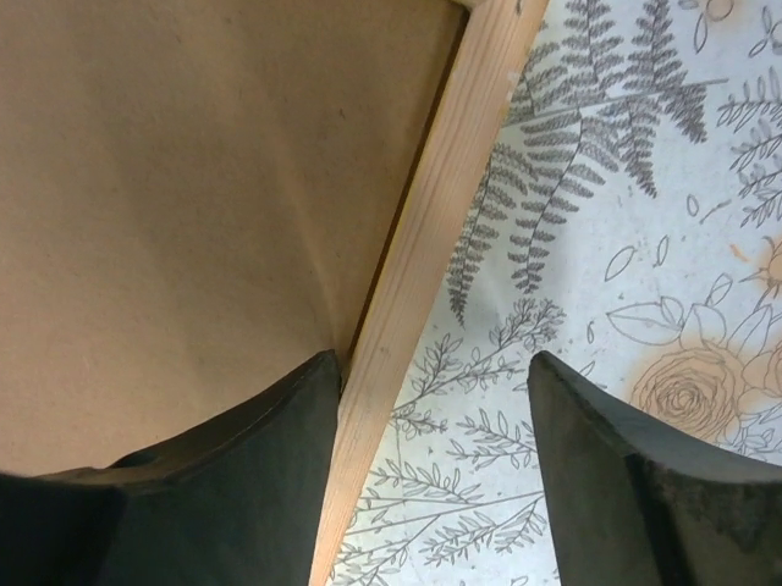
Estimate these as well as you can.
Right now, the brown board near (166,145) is nine centimetres from the gripper tips.
